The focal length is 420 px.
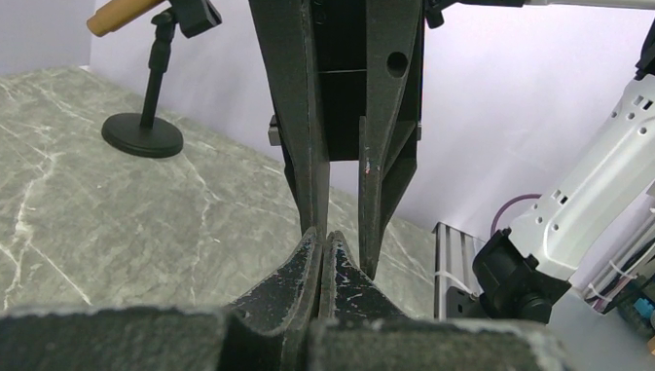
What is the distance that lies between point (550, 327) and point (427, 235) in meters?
0.226

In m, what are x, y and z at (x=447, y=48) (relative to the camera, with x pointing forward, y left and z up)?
(0.639, -0.185, 0.211)

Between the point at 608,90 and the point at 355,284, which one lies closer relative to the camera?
the point at 355,284

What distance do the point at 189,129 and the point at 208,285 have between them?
35.3 centimetres

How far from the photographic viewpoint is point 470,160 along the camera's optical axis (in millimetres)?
698

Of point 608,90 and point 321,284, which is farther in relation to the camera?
point 608,90

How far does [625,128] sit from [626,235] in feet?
1.397

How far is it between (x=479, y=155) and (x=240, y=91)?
0.425m

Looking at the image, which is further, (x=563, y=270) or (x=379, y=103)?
(x=563, y=270)

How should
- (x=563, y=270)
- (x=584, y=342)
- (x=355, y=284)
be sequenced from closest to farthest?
(x=355, y=284), (x=563, y=270), (x=584, y=342)

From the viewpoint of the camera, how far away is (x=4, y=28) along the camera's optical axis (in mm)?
612

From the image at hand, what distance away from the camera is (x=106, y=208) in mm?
477

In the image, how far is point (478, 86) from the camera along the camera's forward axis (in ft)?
2.133

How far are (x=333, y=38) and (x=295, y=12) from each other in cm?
2.3

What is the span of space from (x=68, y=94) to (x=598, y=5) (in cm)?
70.0

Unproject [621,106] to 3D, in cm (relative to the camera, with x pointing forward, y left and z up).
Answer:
(36.3, -26.4, 7.1)

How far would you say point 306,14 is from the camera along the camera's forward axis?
160 mm

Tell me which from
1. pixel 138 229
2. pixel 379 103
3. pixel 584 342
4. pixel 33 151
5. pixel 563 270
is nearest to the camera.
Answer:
pixel 379 103

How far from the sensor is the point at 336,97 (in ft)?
0.625

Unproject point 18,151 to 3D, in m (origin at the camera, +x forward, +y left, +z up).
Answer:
(0.506, 0.364, 0.040)

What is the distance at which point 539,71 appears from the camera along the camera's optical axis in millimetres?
622

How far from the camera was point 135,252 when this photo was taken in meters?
0.437

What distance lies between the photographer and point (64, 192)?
1.558ft
